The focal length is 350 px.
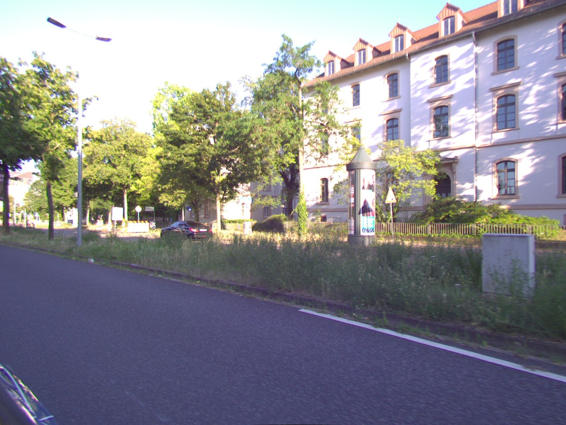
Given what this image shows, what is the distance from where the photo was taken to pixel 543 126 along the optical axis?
20.6 meters

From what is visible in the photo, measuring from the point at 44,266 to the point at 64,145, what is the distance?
31.6 ft

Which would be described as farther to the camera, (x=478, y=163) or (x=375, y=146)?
(x=375, y=146)

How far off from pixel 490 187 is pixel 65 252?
23596mm

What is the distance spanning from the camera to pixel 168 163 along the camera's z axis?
90.6 feet

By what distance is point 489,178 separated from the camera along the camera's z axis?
74.0 feet

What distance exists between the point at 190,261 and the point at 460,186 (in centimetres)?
2026

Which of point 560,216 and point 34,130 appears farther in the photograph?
point 560,216

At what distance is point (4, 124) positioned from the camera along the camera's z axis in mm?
16929

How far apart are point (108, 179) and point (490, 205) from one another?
45.8 metres

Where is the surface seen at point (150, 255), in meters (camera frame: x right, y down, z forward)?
(-3.74, 1.19, 10.16)

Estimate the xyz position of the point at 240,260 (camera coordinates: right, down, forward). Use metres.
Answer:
(-0.85, 0.94, 7.10)

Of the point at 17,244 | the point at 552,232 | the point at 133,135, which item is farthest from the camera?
the point at 133,135

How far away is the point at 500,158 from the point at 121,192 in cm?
4783

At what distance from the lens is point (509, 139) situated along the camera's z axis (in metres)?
21.7

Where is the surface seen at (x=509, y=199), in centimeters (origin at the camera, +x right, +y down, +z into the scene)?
(1435, -82, 2172)

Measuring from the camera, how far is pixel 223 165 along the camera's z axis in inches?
1252

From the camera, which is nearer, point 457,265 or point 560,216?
point 457,265

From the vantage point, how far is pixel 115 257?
10.8 metres

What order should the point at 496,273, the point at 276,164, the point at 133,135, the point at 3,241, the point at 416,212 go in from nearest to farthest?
the point at 496,273, the point at 3,241, the point at 416,212, the point at 276,164, the point at 133,135

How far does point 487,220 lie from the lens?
18634 millimetres

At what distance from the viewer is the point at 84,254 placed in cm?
1248

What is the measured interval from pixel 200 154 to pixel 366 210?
49.6 ft
